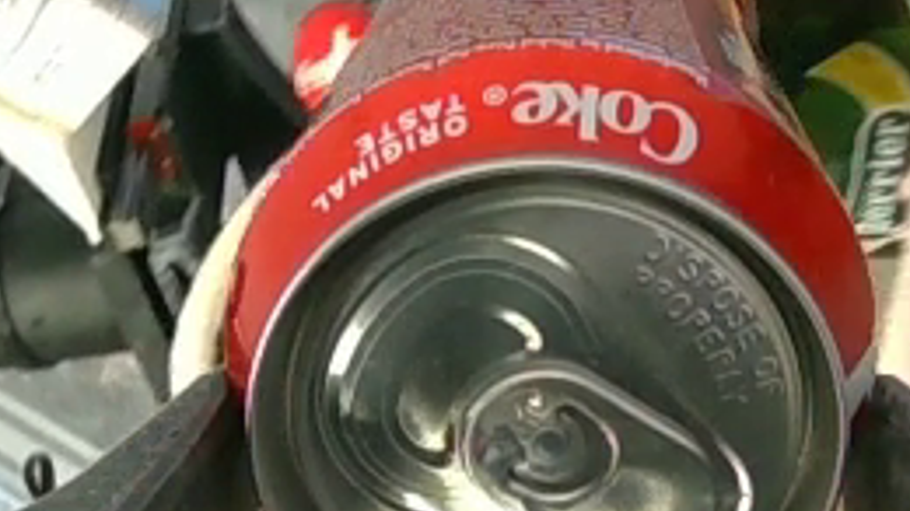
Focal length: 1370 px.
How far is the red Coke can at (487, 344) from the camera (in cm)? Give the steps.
Actual size ≈ 5.6 cm
Edge pixels: (257, 468), (818, 166)
Size in pixels = √((818 − 257)² + (468 − 166)²) = 637 px
Distance = focal length × actual size ÷ size in pixels = 1370 × 5.6 ÷ 637 = 12.0 cm
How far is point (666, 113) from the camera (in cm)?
11.4
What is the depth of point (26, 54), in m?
0.308
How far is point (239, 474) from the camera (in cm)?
13.2
